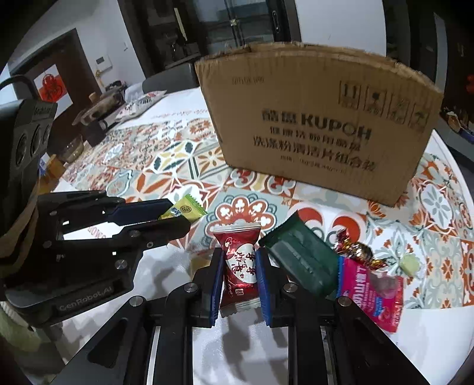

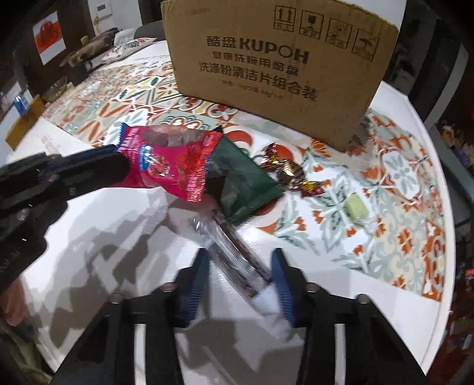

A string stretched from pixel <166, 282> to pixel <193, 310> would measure 5.6 centimetres.
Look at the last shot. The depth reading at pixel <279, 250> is 11.5 centimetres.
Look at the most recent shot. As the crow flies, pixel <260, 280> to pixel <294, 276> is 3.5 centimetres.
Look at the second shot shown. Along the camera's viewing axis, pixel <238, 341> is 10.0 centimetres out.
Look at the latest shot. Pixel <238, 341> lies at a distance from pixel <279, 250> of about 7.2 centimetres.
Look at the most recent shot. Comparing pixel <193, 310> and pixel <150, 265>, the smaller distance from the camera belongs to pixel <193, 310>.
